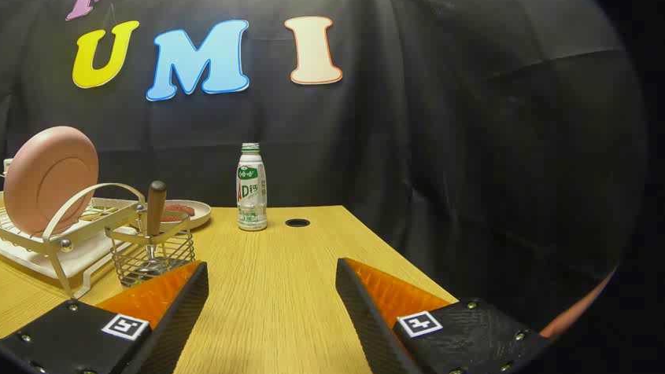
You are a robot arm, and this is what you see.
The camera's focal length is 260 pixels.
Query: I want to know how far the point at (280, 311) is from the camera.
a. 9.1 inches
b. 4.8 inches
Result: a
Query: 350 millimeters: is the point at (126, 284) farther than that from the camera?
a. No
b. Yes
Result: a
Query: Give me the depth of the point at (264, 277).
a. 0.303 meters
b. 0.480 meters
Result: a
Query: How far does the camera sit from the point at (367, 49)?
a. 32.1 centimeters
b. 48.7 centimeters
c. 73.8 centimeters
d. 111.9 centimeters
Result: c
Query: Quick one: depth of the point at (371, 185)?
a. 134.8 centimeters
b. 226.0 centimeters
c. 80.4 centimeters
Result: c
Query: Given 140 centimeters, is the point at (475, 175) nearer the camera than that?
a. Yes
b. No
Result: a
